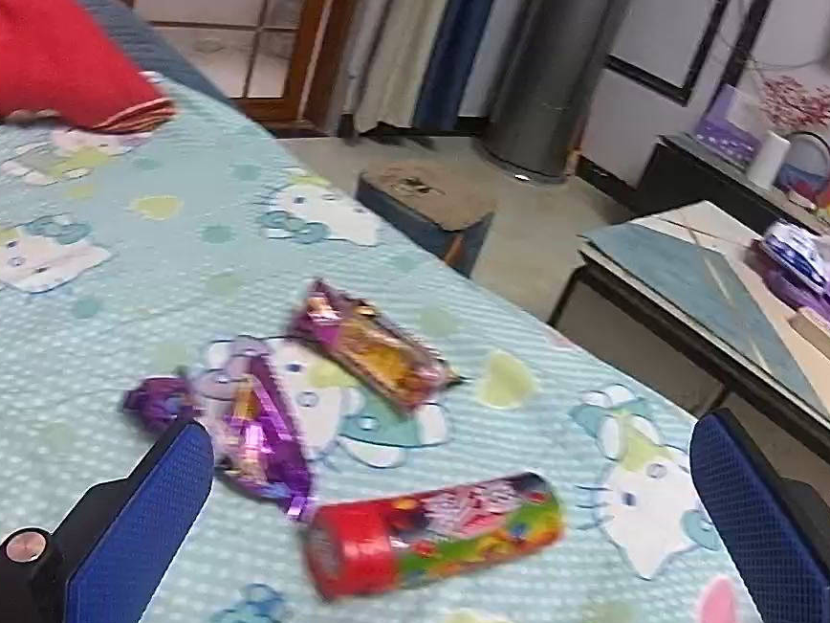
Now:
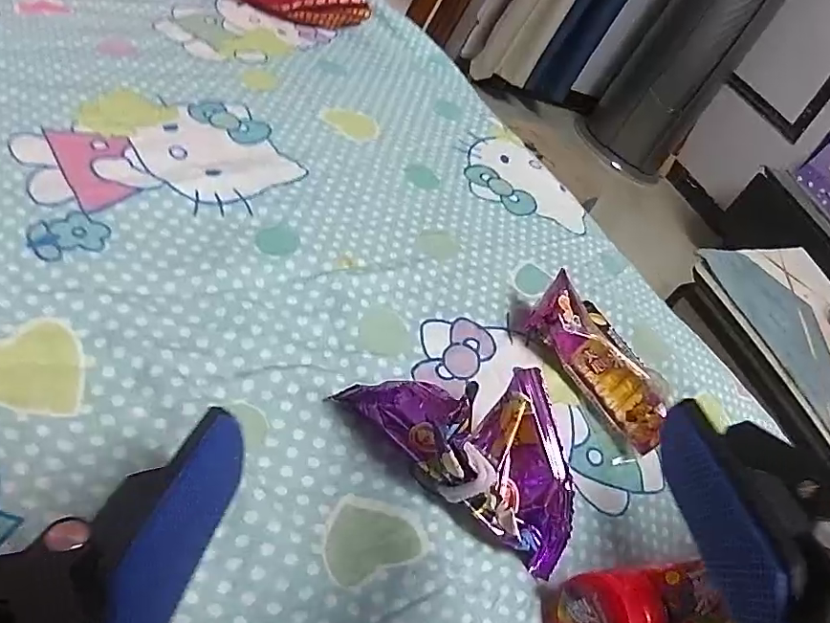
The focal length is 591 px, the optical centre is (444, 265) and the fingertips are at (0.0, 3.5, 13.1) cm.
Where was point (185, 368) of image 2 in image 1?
[20, 404]
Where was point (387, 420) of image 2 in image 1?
[152, 413]
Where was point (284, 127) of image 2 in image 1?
[100, 223]
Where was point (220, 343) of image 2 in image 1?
[44, 384]
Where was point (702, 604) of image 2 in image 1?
[440, 525]
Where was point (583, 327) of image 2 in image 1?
[343, 319]
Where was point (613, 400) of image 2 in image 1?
[382, 374]
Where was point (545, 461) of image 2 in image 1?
[273, 427]
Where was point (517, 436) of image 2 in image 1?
[251, 411]
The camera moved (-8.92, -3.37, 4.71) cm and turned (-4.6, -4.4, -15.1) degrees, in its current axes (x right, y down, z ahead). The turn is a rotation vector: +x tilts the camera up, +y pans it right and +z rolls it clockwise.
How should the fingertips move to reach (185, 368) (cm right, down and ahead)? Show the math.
Match in image 1: (20, 404)
Lens distortion: large, but it has little effect on this depth
Corrected for the turn = (20, 404) rotated by (4.6, 4.4, 15.1) degrees = (74, 247)
Disparity in y = 247 - 368 = -121 px
Pixels from centre = 247 - 265 = -18 px
Depth = (focal length × move down - pixels from centre × move ahead) / disparity = (591 × (-3.37) - (-18) × 4.71) / (-121) = (-1991.67 - (-84.78)) / (-121) = -1906.89 / (-121) = 15.8 cm
Right of the camera ≈ -7.5 cm
Down from the camera ≈ 3.0 cm
From the fingertips = (right, down, depth) - fingertips = (-7.5, 3.0, 15.8) - (0.0, 3.5, 13.1) = (-7.5, -0.5, 2.7) cm
Between the fingers? no
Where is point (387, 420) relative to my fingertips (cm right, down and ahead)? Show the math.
Match in image 1: (152, 413)
Lens distortion: too large to triangulate
Depth ≈ 16.7 cm
Right of the camera = (x - centre x) × depth / focal length = (387 - 444) × 16.7 / 591 = -1.6 cm
Down from the camera = (y - centre y) × depth / focal length = (420 - 265) × 16.7 / 591 = 4.4 cm
From the fingertips = (right, down, depth) - fingertips = (-1.6, 4.4, 16.7) - (0.0, 3.5, 13.1) = (-1.6, 0.9, 3.6) cm
Between the fingers? no
